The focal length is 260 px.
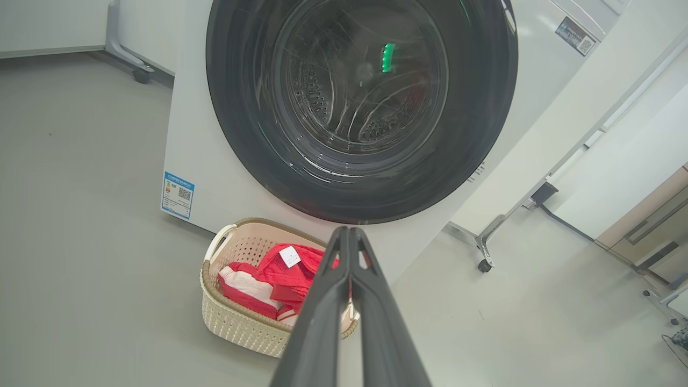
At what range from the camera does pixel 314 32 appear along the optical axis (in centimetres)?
44.5

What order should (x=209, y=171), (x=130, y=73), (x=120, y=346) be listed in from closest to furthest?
(x=120, y=346) < (x=209, y=171) < (x=130, y=73)

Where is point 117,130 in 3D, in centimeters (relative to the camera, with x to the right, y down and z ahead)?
(-62.8, -20.7, 68.7)

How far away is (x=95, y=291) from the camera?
40.7 centimetres

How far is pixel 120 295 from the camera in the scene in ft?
1.39

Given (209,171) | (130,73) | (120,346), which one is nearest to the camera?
(120,346)

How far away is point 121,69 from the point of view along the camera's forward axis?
933 millimetres

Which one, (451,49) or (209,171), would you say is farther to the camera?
(209,171)

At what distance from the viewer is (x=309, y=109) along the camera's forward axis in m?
0.52

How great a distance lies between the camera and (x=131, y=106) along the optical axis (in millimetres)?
801

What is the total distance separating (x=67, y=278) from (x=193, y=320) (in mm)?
207

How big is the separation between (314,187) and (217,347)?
33.9 cm

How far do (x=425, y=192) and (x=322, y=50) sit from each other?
32.1 cm

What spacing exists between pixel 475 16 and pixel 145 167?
30.28 inches

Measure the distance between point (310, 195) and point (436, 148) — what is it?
25.2 cm

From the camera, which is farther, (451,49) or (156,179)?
(156,179)

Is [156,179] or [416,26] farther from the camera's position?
[156,179]

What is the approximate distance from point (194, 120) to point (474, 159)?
528 mm

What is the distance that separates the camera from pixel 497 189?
115.4 centimetres

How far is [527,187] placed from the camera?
112.6 cm

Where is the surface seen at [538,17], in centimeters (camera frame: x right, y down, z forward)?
(28.2, -27.9, 36.9)

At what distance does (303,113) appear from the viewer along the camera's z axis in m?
0.51

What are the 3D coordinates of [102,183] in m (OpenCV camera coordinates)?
(-0.535, -0.050, 0.547)
